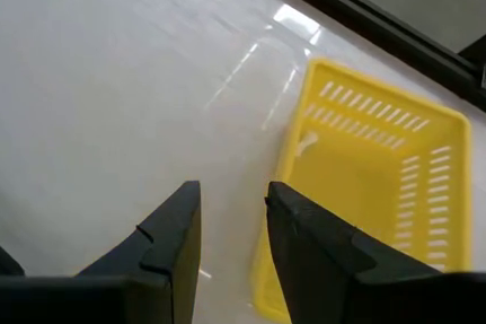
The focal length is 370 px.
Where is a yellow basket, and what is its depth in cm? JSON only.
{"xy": [379, 175], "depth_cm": 26.7}
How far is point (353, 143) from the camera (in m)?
0.271
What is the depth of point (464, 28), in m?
1.585
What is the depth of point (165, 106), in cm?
26.2
